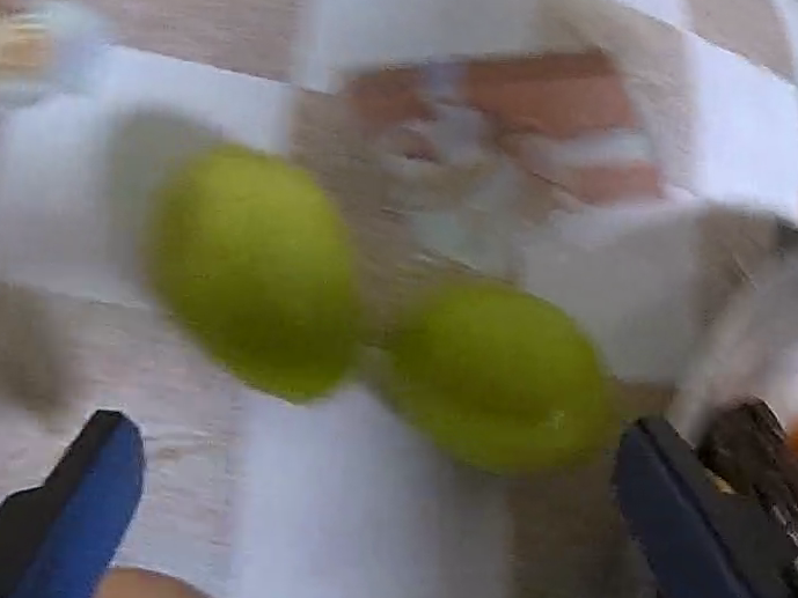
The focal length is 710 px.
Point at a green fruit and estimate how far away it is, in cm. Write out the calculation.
Pixel: (247, 243)
Opposite edges: (174, 176), (354, 362)
Apparent span = sqrt((354 - 174)^2 + (362 - 176)^2) = 259 px
Real span: about 5.0 cm
Distance from the camera = focal length * real span / apparent span = 710 * 5.0 / 259 = 13.7 cm
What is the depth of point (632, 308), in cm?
19.9
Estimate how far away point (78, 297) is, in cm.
14.6
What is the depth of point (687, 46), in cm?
23.4
